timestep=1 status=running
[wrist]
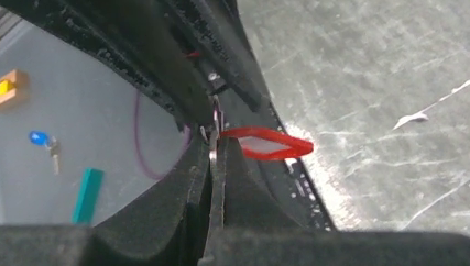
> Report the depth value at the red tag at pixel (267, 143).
0.160 metres
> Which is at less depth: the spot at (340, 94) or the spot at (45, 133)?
The spot at (340, 94)
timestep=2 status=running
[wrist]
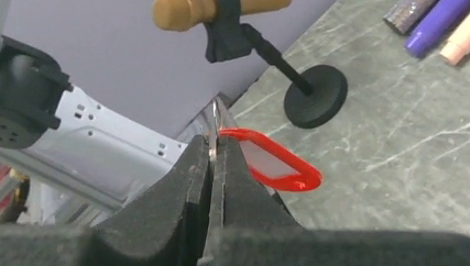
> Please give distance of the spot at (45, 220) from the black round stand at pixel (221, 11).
0.781 metres
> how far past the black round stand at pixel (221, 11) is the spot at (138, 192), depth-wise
0.336 metres
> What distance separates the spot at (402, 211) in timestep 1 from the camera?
0.465 metres
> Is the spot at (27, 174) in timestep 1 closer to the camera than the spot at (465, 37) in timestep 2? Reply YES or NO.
NO
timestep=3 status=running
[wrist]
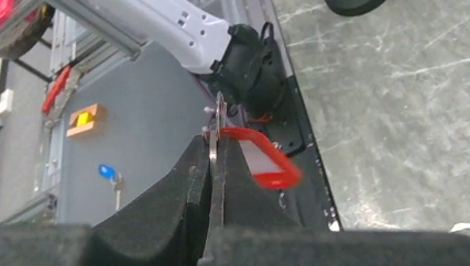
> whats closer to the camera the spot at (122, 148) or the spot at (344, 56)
The spot at (344, 56)
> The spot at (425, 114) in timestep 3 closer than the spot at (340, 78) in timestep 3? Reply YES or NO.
YES
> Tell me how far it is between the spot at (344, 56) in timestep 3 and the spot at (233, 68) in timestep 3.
0.170 metres
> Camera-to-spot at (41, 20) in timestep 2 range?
0.733 metres
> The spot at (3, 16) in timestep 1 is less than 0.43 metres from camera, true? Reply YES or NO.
NO
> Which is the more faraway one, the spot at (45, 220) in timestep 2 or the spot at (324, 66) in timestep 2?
The spot at (45, 220) in timestep 2
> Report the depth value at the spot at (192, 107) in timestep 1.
0.137 metres
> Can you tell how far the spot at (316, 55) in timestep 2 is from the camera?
0.803 metres
